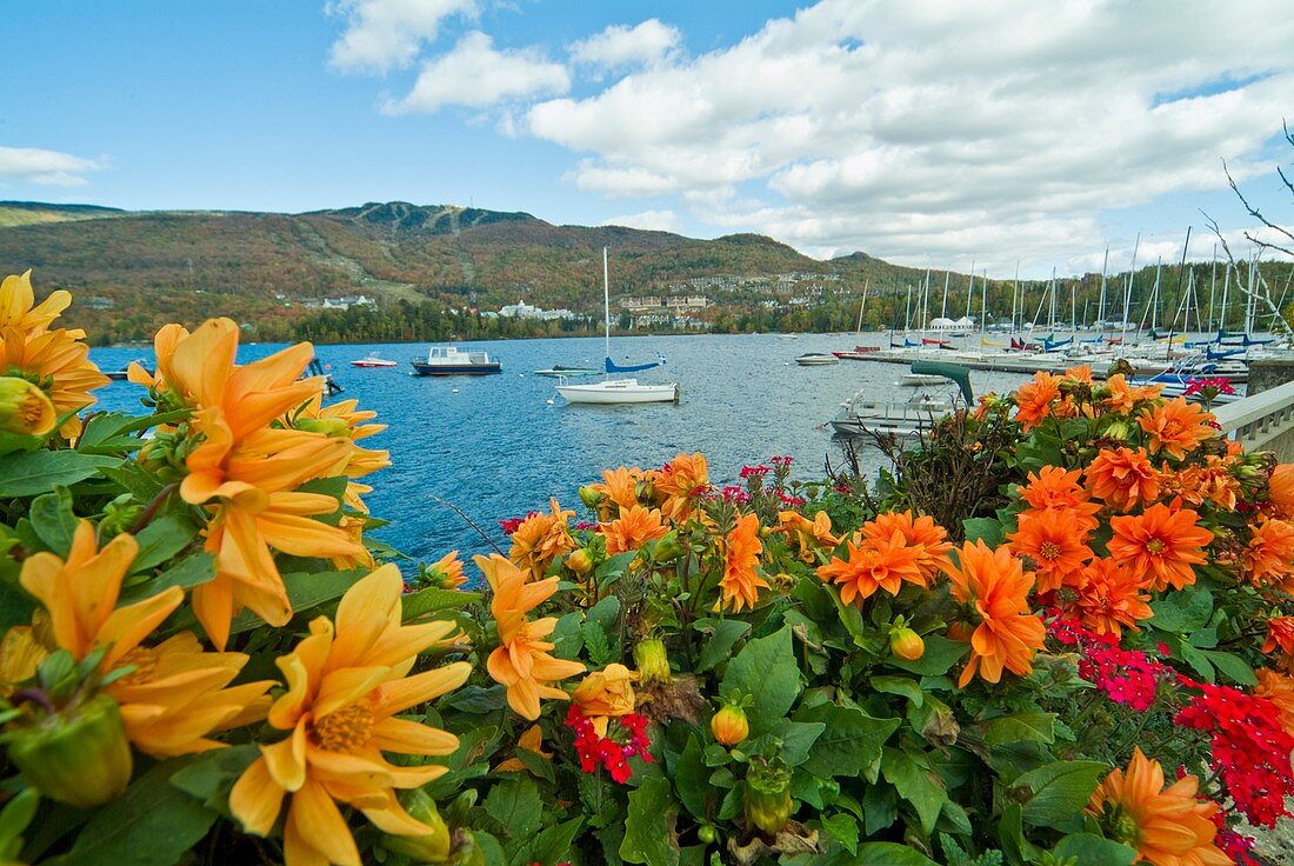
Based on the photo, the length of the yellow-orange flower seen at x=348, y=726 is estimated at 117 mm.
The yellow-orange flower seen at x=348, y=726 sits 275 mm from the camera.
